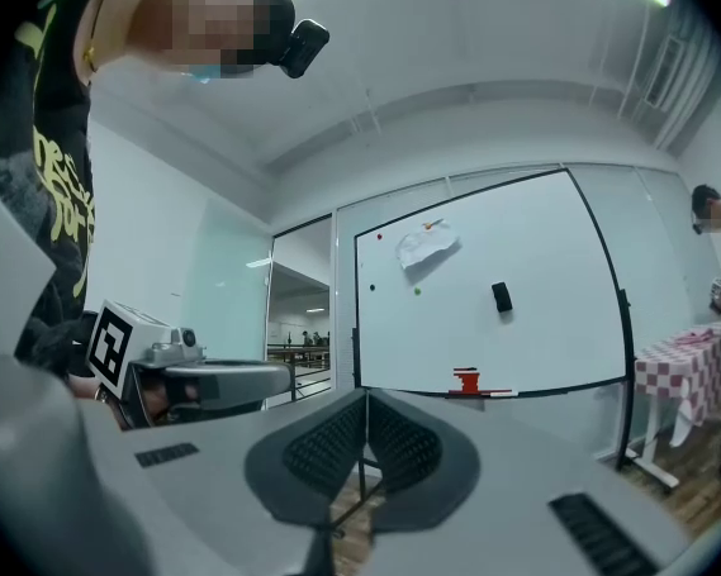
- What depth does the camera see the spot at pixel (385, 351) at?
- 0.79 meters
- Distance of the spot at pixel (269, 157) from the lens?
- 2.27 meters
- How far is the spot at pixel (307, 171) away from the spot at pixel (361, 181)?
- 1.03 meters
- Measure how much further back the spot at pixel (287, 155) is relative to the spot at pixel (252, 318).
- 0.55 meters
